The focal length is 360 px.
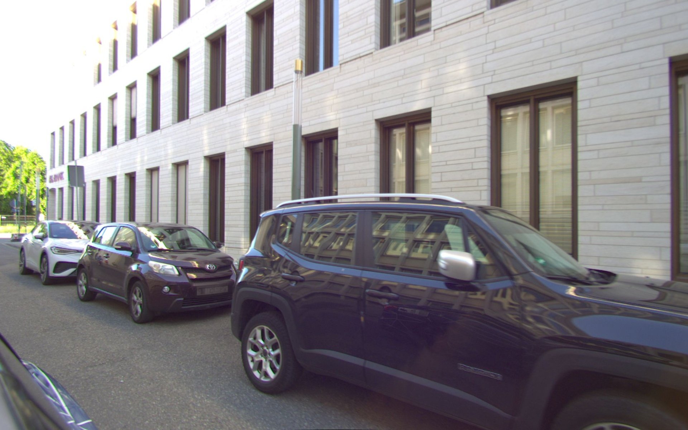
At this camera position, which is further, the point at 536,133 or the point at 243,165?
the point at 243,165

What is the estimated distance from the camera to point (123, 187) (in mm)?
17054

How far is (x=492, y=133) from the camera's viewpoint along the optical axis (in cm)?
641

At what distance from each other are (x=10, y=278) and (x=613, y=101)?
14.2 m

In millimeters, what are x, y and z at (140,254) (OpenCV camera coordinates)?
(-3061, 618, 5513)

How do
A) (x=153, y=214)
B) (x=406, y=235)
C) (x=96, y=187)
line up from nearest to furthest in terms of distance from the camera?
(x=406, y=235), (x=153, y=214), (x=96, y=187)

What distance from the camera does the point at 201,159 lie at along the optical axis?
12.5 m

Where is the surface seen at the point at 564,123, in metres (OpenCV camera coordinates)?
(3.74, -1.46, 5.92)

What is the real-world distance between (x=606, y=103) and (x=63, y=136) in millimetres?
30644

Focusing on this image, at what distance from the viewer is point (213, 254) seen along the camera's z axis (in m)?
5.95

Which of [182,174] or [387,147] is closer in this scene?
[387,147]

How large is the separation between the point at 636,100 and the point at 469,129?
2.33m

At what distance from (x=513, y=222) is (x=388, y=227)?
862 millimetres

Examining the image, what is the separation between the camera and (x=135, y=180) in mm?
16257

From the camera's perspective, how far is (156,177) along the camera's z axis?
15.3 m

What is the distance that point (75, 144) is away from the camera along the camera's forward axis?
23.4 metres

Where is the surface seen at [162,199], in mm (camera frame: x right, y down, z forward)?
(-7084, -570, 14378)

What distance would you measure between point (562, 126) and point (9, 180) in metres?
72.8

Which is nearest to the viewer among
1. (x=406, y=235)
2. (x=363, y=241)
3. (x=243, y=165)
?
(x=406, y=235)

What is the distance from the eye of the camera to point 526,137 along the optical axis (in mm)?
6302

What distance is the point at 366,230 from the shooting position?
267cm

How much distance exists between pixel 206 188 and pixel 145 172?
4944 mm

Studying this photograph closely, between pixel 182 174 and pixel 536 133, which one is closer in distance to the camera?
pixel 536 133
